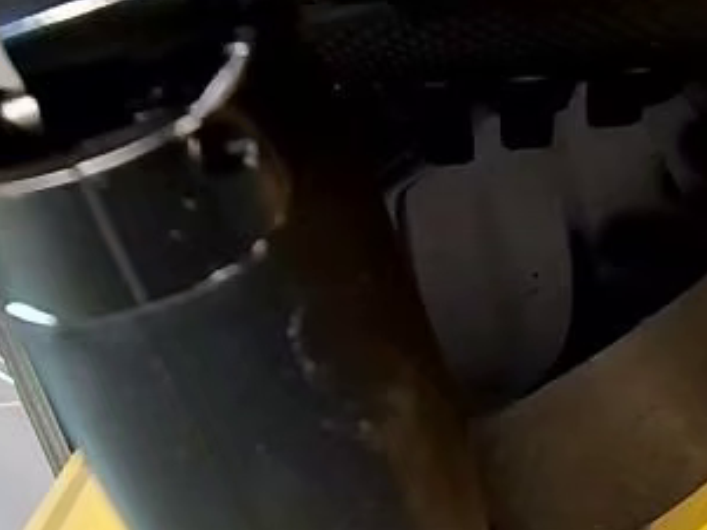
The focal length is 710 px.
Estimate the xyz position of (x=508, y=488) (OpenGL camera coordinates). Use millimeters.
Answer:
(20, -29, -90)

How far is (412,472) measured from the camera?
61 millimetres

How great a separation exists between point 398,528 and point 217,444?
0.058 feet

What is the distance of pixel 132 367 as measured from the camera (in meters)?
0.05

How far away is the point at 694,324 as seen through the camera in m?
0.09

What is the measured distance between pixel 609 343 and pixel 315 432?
0.06 m

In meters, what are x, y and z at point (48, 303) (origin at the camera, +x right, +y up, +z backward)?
(-0.021, -0.003, -0.054)

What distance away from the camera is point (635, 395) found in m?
0.09

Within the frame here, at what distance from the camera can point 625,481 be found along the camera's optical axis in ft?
0.31

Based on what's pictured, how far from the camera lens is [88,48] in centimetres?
5.4

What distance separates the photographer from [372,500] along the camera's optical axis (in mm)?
59

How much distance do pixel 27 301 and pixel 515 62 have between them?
0.04 meters

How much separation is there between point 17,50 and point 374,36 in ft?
0.08

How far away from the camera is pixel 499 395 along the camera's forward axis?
96mm

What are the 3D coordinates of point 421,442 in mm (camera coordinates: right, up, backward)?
(6, -15, -61)

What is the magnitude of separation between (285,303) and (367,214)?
0.01 metres

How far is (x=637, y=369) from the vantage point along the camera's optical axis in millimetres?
93
